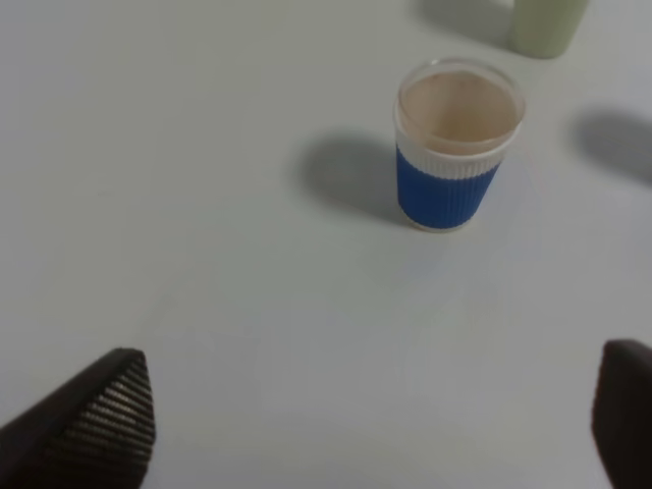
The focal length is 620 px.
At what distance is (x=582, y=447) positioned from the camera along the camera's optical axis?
21.6 cm

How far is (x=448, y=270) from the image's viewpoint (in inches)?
10.08

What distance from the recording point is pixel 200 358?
0.24 meters

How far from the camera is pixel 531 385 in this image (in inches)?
9.00

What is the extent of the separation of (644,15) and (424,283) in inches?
8.45

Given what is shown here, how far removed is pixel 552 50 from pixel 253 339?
0.695 feet

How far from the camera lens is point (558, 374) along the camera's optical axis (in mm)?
231

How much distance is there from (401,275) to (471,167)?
55 millimetres

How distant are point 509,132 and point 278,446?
0.14 m

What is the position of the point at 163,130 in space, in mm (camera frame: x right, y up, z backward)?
(-77, 53, -298)

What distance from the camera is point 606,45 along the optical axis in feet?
1.08

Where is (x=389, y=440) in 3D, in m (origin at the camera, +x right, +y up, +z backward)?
(0.023, -0.070, -0.218)

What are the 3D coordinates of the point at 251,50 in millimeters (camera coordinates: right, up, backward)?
(-39, 101, -329)

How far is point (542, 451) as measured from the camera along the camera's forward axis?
0.21 m

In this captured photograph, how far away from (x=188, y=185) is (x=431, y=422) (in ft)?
0.48

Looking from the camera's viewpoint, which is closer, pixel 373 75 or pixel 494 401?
pixel 494 401

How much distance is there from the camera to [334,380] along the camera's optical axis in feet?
0.76

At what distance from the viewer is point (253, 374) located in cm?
23.2
